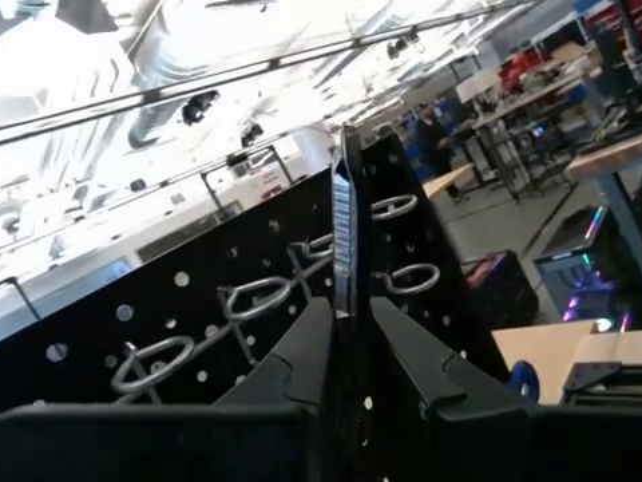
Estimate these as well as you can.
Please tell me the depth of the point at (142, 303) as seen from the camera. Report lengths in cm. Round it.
Roughly 17 centimetres from the viewpoint.
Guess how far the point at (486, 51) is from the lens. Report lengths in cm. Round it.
Looks like 510 centimetres.
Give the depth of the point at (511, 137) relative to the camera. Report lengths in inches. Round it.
Close to 193 inches.
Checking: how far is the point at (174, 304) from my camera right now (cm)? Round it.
Depth: 17 centimetres.
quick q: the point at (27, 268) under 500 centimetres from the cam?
Yep
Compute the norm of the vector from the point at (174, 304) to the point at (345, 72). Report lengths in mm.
About 5478 millimetres apart.
